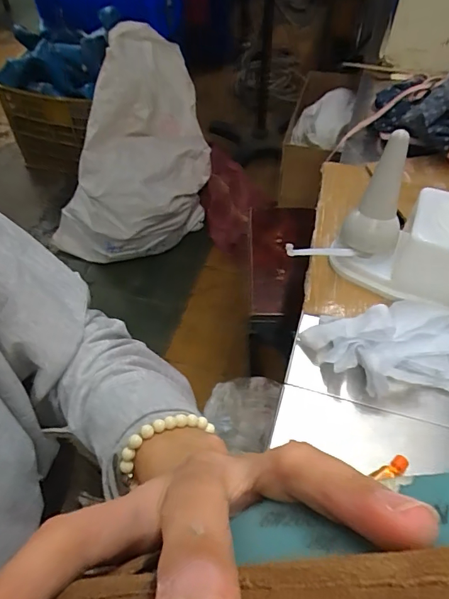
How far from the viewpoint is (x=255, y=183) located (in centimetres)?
168.8

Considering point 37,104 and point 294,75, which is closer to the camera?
point 37,104

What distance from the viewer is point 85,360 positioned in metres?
0.321

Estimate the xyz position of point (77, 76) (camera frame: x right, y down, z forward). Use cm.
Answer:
(-53.3, -81.0, 160.8)

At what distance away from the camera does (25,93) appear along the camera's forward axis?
1656 mm

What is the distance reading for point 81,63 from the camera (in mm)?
1566

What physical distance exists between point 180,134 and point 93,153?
0.300m

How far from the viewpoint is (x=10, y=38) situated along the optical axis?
231.6 centimetres

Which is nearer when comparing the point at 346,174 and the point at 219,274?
the point at 346,174

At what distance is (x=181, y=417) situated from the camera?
0.262m

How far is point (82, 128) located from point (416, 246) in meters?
1.520

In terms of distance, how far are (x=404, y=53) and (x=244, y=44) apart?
1.783 metres

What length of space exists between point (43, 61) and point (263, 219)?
112.3 centimetres

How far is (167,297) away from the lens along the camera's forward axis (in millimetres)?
1610

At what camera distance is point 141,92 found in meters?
1.344

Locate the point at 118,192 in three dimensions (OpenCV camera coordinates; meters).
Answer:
(-0.347, -0.351, 1.450)

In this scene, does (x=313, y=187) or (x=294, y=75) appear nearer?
(x=313, y=187)

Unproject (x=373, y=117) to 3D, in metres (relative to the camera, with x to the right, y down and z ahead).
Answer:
(0.251, -0.305, 0.743)

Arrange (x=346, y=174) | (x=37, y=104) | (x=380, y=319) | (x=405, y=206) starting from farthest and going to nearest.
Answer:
1. (x=37, y=104)
2. (x=346, y=174)
3. (x=405, y=206)
4. (x=380, y=319)

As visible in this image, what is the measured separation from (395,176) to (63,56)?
1485 millimetres

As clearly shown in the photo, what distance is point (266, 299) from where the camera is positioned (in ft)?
2.729

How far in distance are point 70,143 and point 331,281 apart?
1.516m

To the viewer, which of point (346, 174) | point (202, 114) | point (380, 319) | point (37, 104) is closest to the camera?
point (380, 319)
